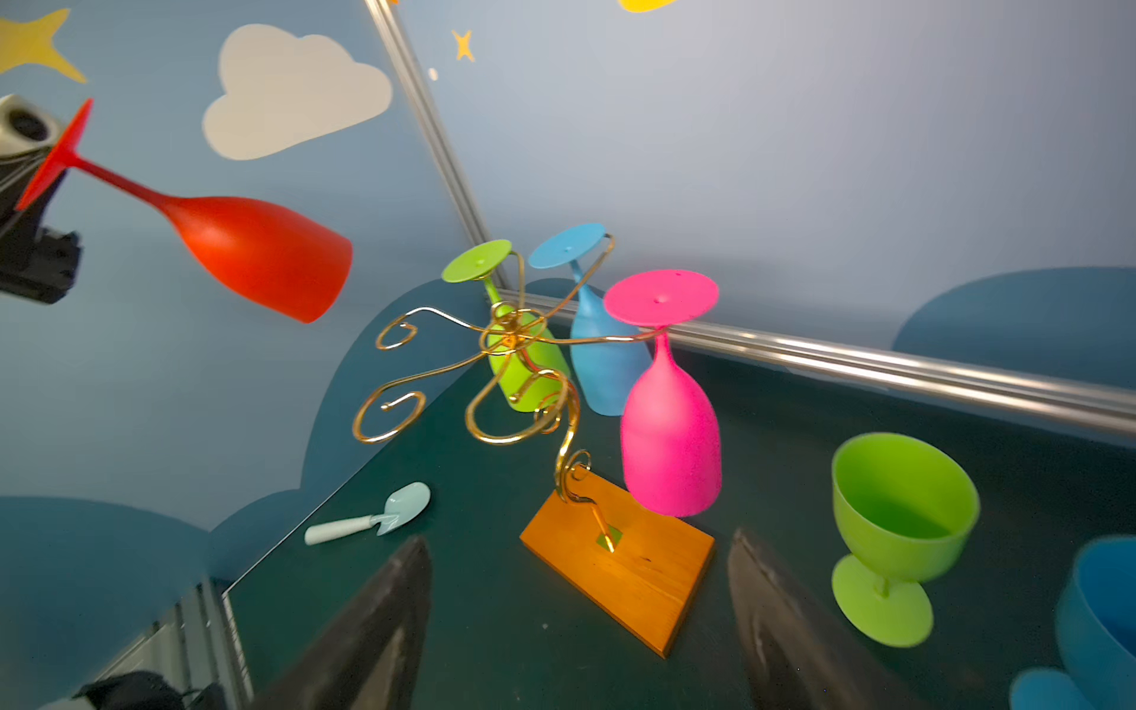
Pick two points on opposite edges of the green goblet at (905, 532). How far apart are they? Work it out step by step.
Physical size: about 18.4 cm
Opposite edges: (905, 647), (906, 436)
Apparent size = sqrt((906 - 905)^2 + (647 - 436)^2) = 211 px
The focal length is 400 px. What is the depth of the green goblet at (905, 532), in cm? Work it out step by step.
Depth = focal length * physical size / apparent size = 400 * 18.4 / 211 = 34.9 cm
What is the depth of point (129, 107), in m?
0.540
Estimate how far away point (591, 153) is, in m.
0.630
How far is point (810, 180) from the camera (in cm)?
46.3
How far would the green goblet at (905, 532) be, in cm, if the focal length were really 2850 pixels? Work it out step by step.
Depth = focal length * physical size / apparent size = 2850 * 18.4 / 211 = 248.5 cm
